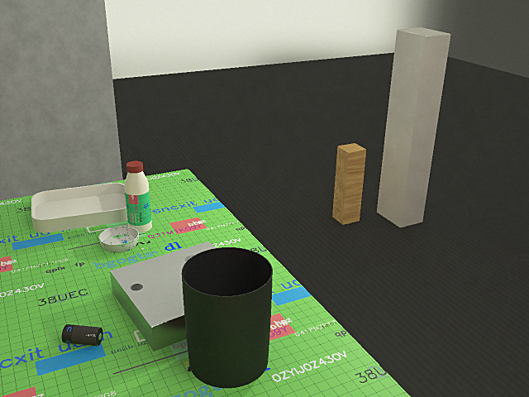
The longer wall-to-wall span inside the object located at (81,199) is 18.6 cm.
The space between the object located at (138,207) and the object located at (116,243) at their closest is 1.5 cm.
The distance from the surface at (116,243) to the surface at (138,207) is 8.0 cm.
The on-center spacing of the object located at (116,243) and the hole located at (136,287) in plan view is 21.4 cm.
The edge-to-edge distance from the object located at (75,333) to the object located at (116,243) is 22.5 cm.
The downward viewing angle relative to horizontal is 25 deg.
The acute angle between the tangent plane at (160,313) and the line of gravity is 90 deg.
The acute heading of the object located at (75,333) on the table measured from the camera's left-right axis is 7 deg.
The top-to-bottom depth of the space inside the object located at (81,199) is 2.5 cm.
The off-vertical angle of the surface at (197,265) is 0 deg.
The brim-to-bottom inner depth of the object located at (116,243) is 1.5 cm.
